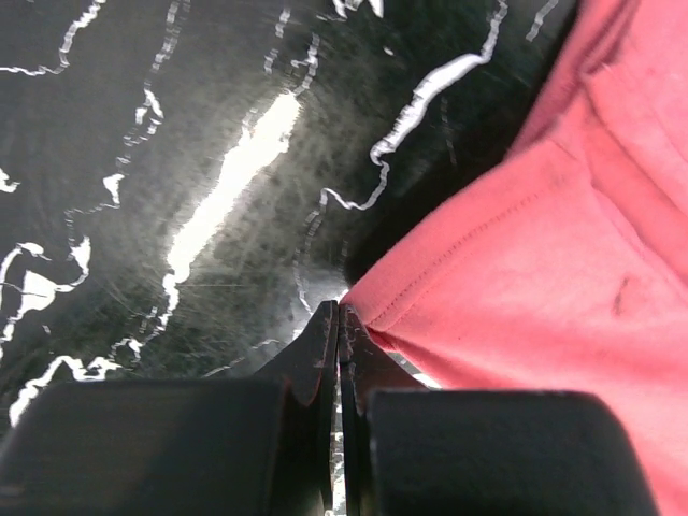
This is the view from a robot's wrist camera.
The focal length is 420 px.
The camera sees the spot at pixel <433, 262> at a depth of 14.9 cm.
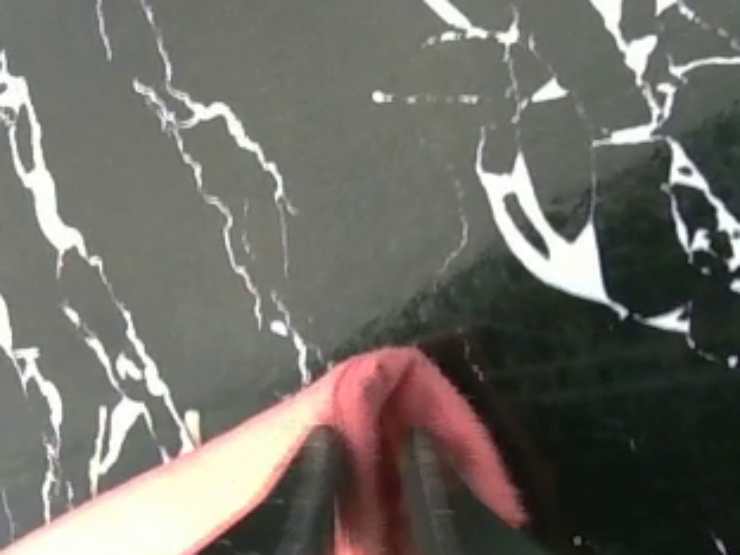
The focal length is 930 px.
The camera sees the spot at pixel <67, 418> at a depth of 20.7 cm.
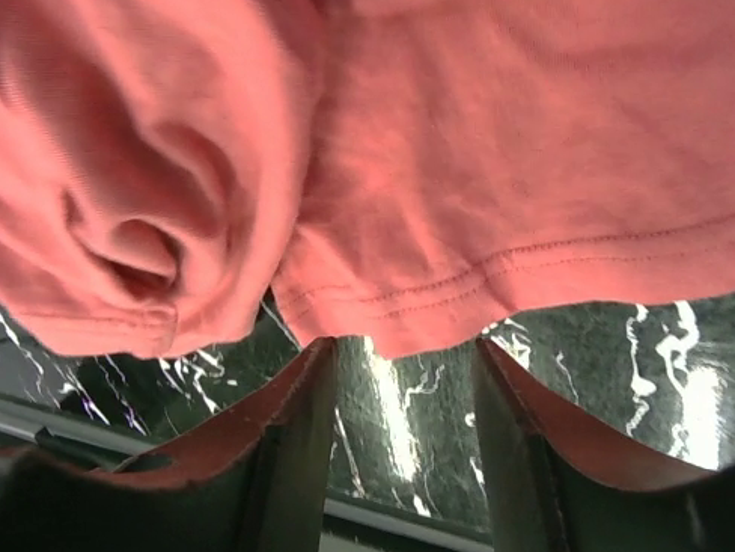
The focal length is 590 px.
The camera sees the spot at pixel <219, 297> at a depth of 21.9 cm.
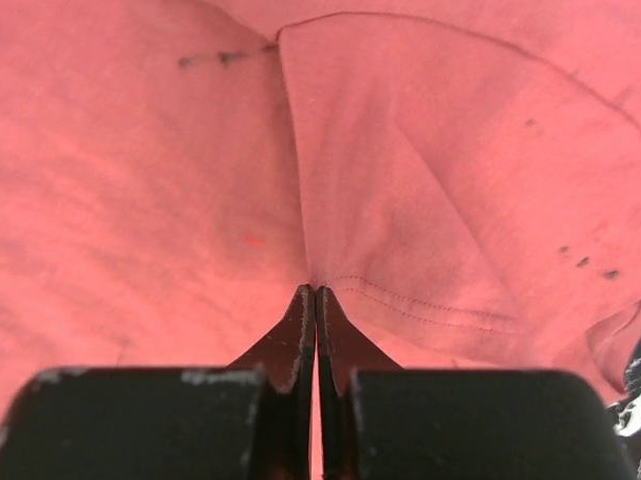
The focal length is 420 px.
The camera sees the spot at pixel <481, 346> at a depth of 19.5 cm.
